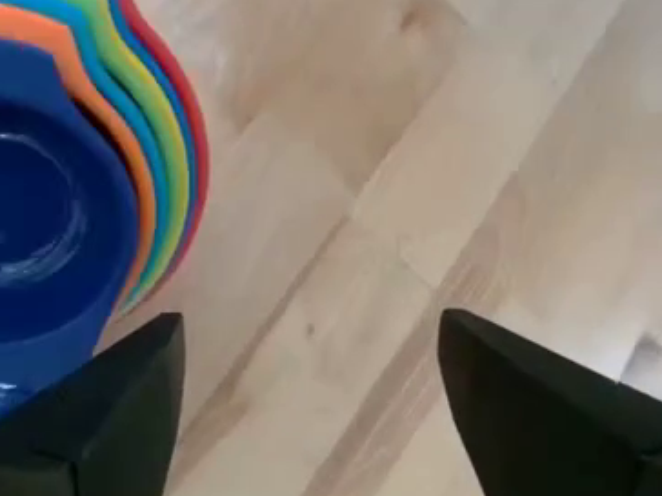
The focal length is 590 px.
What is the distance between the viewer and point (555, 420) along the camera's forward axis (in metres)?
0.075

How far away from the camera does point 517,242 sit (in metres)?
0.248

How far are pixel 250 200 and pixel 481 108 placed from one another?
4.19 inches

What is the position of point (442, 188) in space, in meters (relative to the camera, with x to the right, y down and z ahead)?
(0.042, -0.023, 0.234)

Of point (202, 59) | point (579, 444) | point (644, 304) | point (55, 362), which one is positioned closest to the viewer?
point (579, 444)

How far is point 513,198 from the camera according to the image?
0.816 ft

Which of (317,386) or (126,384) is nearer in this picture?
(126,384)

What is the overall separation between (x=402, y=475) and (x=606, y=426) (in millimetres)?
162

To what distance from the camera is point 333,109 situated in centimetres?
21.7

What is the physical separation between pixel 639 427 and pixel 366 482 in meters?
0.158

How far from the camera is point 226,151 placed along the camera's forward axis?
198 millimetres

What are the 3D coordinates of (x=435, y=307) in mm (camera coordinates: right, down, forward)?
(38, 23, 229)

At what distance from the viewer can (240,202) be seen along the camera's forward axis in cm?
19.9

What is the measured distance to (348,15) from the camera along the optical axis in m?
0.223

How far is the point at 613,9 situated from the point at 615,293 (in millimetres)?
129

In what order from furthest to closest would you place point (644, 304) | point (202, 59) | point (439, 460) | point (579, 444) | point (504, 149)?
point (644, 304), point (504, 149), point (439, 460), point (202, 59), point (579, 444)

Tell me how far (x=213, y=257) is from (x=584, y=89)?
0.183 meters

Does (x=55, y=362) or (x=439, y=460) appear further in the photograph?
(x=439, y=460)

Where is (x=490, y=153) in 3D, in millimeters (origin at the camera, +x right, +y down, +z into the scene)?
(63, -38, 246)

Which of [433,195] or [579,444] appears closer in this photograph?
[579,444]

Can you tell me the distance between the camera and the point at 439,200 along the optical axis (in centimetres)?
23.4

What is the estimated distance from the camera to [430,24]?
0.238 metres

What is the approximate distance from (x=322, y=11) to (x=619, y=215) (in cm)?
15.8
